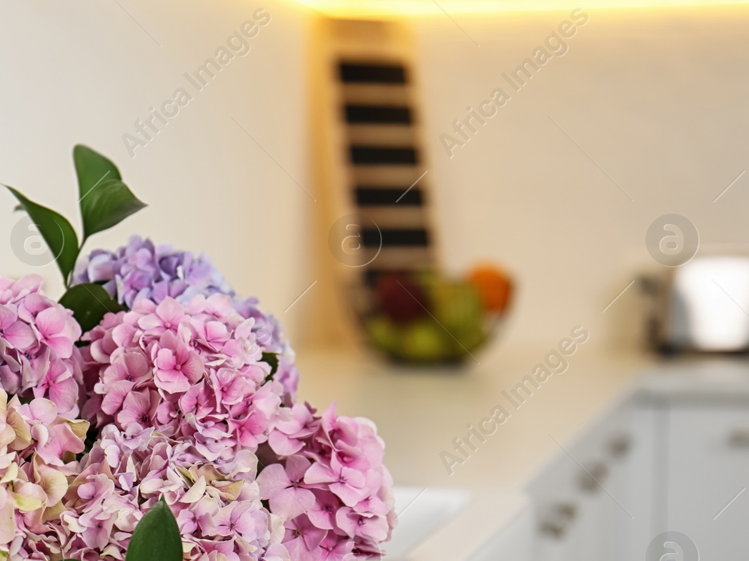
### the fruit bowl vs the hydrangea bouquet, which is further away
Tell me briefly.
Farther: the fruit bowl

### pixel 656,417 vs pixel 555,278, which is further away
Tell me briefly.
Farther: pixel 555,278

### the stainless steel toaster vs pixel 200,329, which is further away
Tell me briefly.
Farther: the stainless steel toaster

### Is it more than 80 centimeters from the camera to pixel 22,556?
Yes

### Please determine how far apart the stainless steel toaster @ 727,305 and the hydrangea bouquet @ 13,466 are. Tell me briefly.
About 258 centimeters apart.

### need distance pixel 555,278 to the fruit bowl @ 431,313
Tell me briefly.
Somewhere around 60 centimeters.

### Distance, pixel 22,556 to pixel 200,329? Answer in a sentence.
I'd say 18 centimeters.

